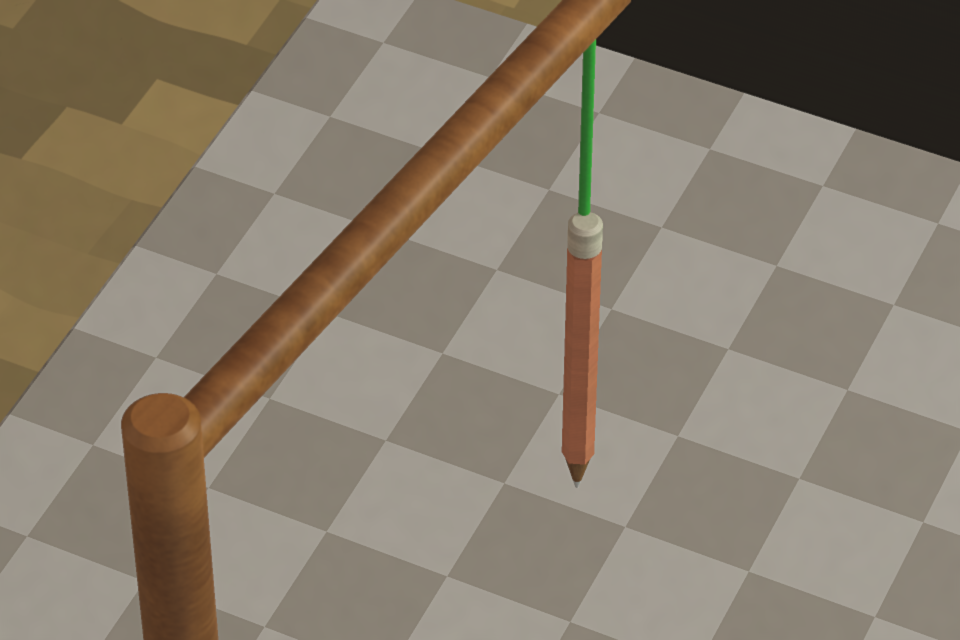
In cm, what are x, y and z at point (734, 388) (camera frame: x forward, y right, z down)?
(123.9, 8.6, 2.3)

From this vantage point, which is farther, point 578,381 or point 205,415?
point 578,381

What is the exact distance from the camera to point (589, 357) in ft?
2.774

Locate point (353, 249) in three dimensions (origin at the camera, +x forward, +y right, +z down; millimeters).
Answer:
(722, -25, -14)

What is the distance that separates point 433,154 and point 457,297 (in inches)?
20.84

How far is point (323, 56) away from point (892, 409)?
0.261 meters

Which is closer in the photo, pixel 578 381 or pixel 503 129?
pixel 503 129

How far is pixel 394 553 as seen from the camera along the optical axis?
3.904 ft

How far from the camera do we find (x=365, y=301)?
1266mm

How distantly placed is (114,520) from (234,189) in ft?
0.511

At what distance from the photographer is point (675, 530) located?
3.926ft

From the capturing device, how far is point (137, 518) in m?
0.698

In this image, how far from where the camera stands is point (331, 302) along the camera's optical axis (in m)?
0.716

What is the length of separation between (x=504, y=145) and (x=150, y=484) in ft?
2.105

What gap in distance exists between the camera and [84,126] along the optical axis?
257.9 cm

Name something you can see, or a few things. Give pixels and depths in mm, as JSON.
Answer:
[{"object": "pencil", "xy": [581, 341], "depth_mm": 841}]

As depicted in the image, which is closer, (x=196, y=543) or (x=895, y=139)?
(x=196, y=543)

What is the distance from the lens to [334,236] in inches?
50.68
